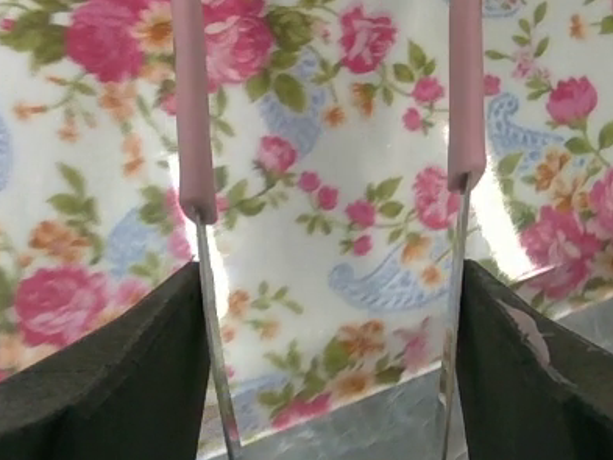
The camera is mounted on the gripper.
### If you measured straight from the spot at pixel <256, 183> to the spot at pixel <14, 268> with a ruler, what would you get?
8.1 cm

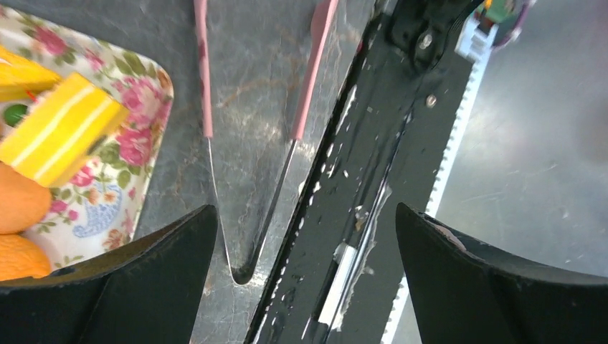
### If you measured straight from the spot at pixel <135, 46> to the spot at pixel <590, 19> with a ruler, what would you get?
49.9 cm

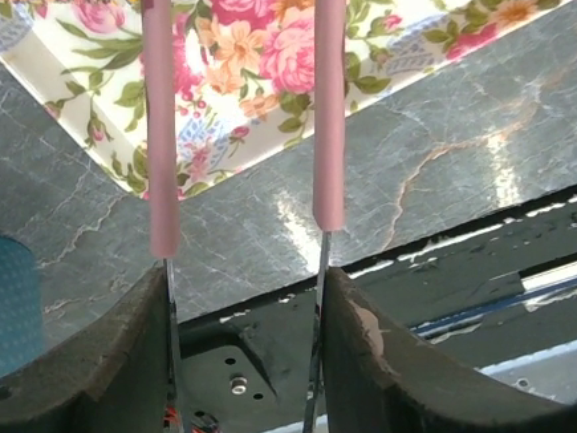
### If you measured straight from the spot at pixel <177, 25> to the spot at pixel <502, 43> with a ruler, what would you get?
12.6 cm

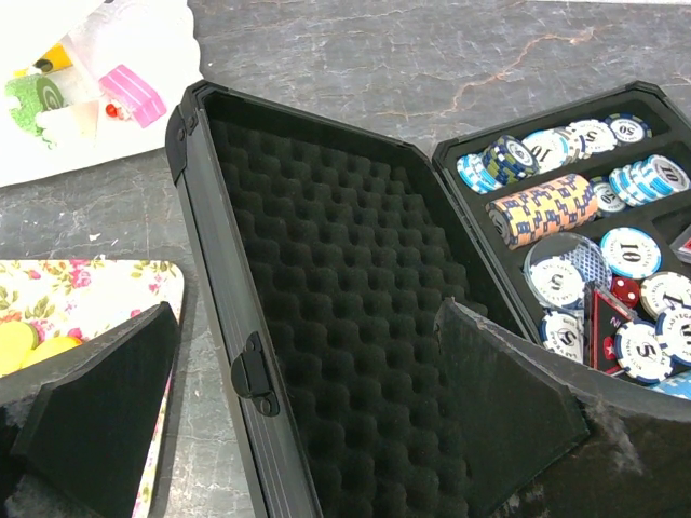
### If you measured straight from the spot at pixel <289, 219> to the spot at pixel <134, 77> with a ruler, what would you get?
31.1 cm

